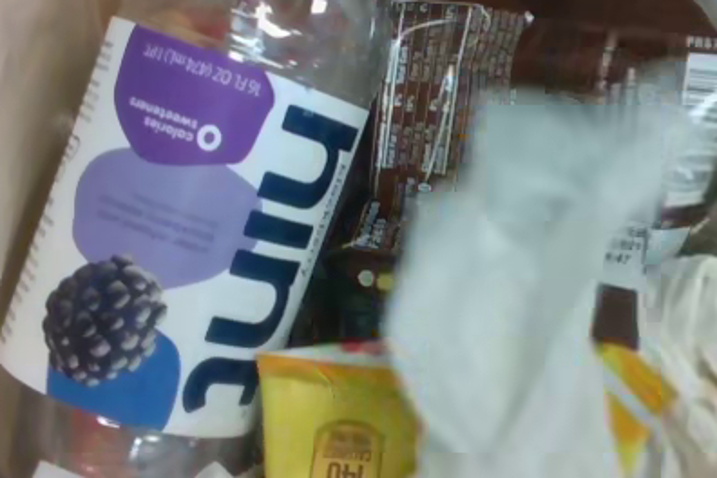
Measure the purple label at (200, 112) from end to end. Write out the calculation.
Physical size ~ 3.5 cm
Endpoints: (117, 84), (257, 132)
Apparent size = sqrt((257 - 117)**2 + (132 - 84)**2) = 148 px
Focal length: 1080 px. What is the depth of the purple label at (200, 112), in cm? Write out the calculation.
Distance = focal length * physical size / apparent size = 1080 * 3.5 / 148 = 25.5 cm
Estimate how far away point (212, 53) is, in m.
0.258
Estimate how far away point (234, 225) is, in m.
0.260
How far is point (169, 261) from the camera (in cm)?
25.6
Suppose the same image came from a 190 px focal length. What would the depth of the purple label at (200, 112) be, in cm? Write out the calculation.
Distance = focal length * physical size / apparent size = 190 * 3.5 / 148 = 4.5 cm
